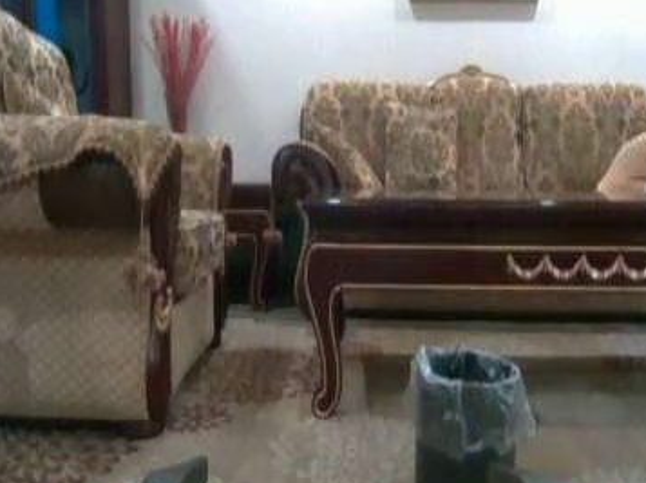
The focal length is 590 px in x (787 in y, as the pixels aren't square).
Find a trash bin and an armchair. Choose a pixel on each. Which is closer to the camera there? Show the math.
Trash bin: pixel (469, 400), depth ~ 116.3 cm
Armchair: pixel (35, 265), depth ~ 160.5 cm
Compare the depths: 116.3 < 160.5
Closer: trash bin
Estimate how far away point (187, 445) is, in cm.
160.7
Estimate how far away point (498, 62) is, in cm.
364.6
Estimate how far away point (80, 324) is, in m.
1.601
